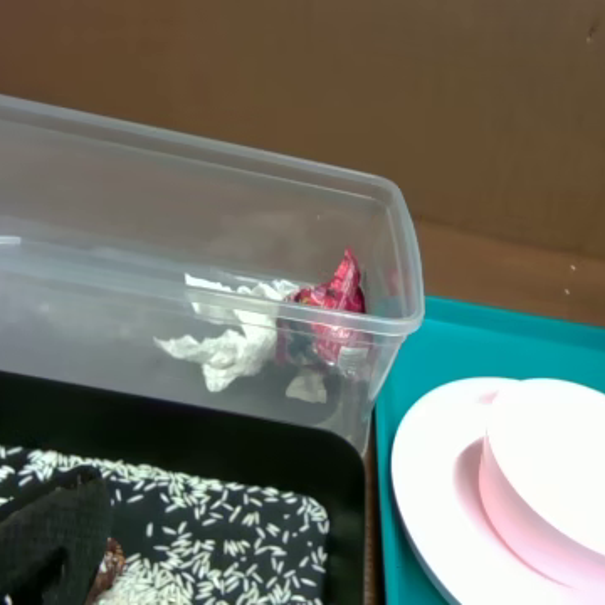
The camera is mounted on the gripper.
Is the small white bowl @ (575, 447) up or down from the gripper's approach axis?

down

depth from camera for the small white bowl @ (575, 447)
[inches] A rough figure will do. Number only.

12

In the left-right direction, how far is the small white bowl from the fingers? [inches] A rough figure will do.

right by 4

